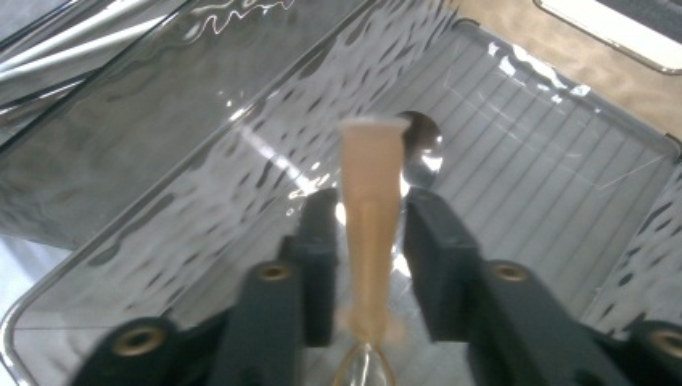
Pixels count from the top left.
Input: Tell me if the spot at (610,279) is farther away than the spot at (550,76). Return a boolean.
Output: False
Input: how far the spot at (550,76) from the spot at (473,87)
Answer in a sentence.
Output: The Euclidean distance from the spot at (550,76) to the spot at (473,87) measures 0.048m.
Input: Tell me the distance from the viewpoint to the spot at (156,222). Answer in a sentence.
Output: From the lens, the spot at (156,222) is about 0.120m away.
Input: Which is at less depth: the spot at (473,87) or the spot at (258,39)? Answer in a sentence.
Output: Between the spot at (473,87) and the spot at (258,39), the one more in the foreground is the spot at (258,39).
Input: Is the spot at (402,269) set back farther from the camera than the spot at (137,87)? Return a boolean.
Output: True
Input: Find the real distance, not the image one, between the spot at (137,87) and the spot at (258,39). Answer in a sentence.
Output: The segment joining the spot at (137,87) and the spot at (258,39) has a length of 0.063m.
